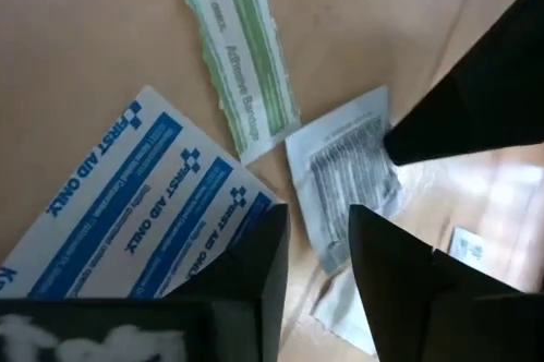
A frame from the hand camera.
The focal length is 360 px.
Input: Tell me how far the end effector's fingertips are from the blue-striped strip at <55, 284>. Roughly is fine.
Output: 7 centimetres
